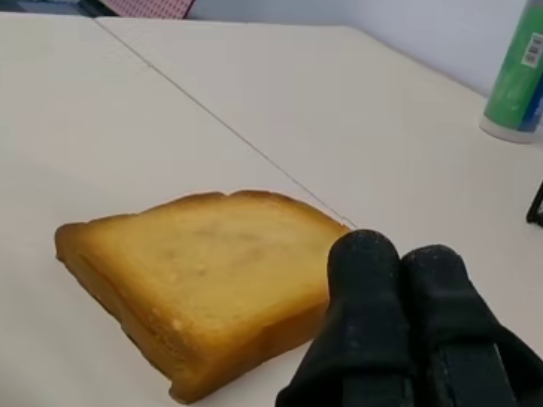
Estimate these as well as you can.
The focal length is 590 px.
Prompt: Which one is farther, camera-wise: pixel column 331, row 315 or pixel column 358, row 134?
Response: Pixel column 358, row 134

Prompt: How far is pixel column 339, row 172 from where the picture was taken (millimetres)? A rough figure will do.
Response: 433 millimetres

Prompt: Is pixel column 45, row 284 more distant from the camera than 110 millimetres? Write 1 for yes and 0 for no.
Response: 1

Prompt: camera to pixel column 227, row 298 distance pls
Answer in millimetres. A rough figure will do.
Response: 257 millimetres

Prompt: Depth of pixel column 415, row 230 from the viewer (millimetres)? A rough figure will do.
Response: 378 millimetres

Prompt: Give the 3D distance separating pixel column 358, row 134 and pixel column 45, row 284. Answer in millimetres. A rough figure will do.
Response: 302 millimetres

